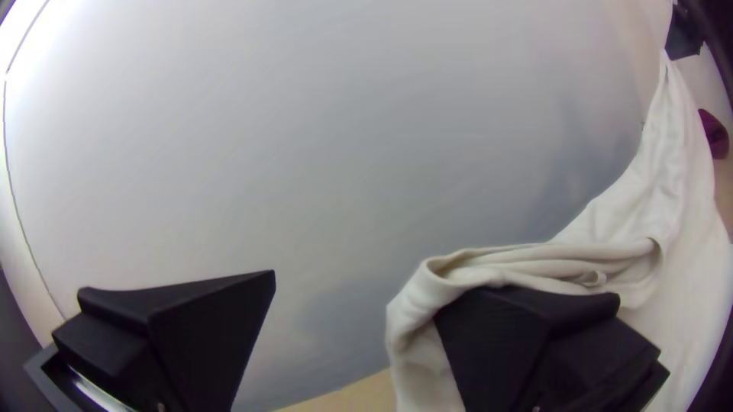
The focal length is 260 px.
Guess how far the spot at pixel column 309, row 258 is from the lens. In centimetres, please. 35.4
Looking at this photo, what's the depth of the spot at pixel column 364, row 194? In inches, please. 13.7
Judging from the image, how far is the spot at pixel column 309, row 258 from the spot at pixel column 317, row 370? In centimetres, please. 21.1
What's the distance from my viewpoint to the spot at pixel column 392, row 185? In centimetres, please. 35.1
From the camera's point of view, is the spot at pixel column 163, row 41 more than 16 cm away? yes
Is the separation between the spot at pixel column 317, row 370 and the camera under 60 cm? yes
